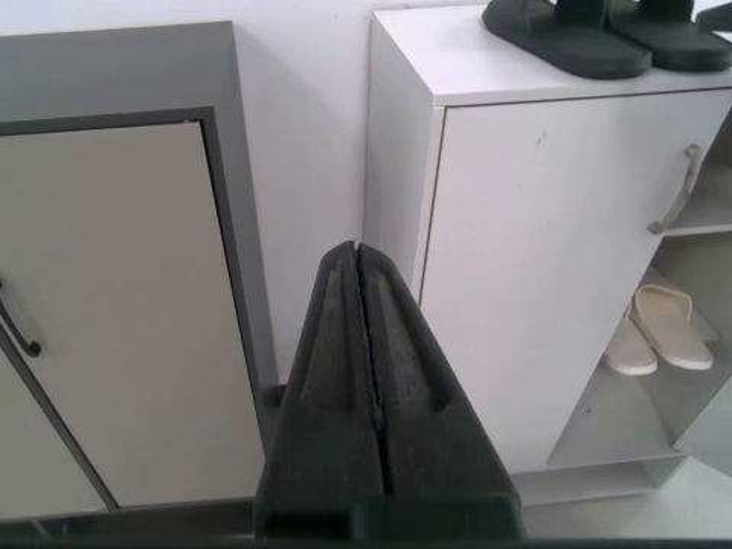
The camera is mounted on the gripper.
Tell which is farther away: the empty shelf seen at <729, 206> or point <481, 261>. the empty shelf seen at <729, 206>
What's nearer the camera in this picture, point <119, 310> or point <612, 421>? point <119, 310>
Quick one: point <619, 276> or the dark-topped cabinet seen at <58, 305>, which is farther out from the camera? point <619, 276>
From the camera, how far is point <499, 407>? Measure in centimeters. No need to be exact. 65 centimeters
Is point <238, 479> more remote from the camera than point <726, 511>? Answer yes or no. no
